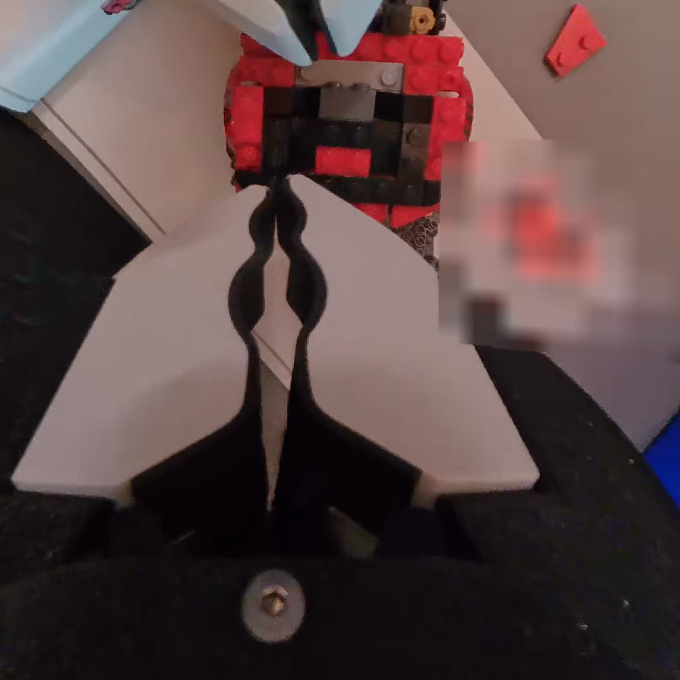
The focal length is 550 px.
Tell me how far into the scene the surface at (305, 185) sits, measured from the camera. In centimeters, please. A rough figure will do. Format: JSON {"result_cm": 12}
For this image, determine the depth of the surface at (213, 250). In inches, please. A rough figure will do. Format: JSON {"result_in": 4}
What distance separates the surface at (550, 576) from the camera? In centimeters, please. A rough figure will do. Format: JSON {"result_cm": 6}
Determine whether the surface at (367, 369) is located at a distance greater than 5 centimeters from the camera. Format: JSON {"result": true}
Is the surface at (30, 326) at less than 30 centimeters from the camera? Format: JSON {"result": true}
